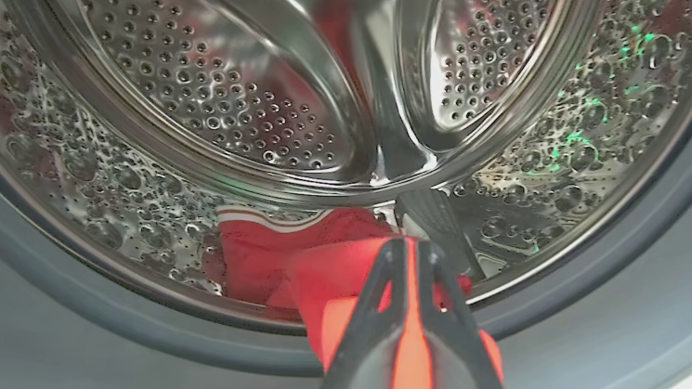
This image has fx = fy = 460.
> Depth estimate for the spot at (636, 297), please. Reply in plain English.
The range from the camera to the spot at (636, 297) is 6.0 in.
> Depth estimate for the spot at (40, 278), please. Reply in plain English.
The range from the camera to the spot at (40, 278) is 6.8 in.
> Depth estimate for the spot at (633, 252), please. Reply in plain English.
The range from the camera to the spot at (633, 252) is 6.3 in.
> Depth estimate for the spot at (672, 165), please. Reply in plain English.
The range from the camera to the spot at (672, 165) is 6.2 in.
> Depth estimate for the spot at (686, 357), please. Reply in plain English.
The range from the camera to the spot at (686, 357) is 5.4 in.
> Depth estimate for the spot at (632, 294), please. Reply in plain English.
The range from the camera to the spot at (632, 294) is 6.1 in.
